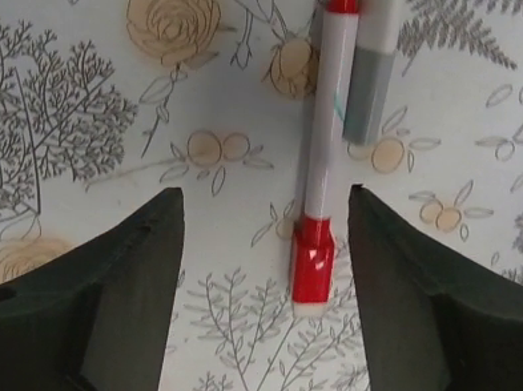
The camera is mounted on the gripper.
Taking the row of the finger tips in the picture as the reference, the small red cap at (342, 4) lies above it.
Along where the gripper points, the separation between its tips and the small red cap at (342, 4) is 0.042 meters.
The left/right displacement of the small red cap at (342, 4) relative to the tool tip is 0.022 meters to the right.
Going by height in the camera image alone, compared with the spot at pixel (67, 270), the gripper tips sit higher.
